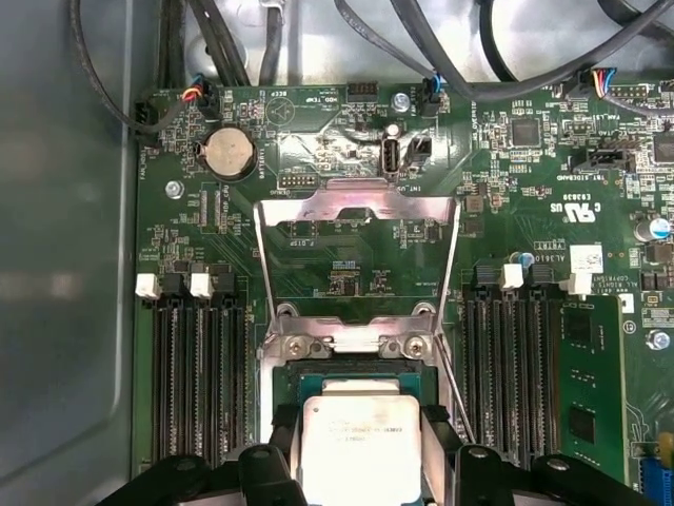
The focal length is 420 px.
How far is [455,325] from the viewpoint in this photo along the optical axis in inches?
6.56

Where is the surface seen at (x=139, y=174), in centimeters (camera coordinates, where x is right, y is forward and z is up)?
(-8.2, 17.5, 3.5)

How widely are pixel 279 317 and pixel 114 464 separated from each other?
8.4 centimetres

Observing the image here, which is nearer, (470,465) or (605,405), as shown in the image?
(470,465)

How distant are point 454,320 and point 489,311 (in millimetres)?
14

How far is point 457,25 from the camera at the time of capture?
190 mm

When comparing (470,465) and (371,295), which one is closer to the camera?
(470,465)

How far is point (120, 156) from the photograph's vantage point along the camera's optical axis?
167 millimetres

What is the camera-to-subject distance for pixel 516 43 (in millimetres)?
189

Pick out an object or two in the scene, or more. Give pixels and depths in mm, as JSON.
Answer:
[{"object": "cover", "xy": [316, 197], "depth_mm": 167}]

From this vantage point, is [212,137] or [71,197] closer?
[71,197]

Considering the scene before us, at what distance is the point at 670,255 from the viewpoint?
164 millimetres

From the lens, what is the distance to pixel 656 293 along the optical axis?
167 millimetres

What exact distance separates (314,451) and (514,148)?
0.144 meters

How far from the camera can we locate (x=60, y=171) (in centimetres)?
13.1

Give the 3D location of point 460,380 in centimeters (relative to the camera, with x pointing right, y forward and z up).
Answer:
(5.0, 16.4, -4.8)

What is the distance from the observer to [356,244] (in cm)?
17.1

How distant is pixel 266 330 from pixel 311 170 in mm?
68
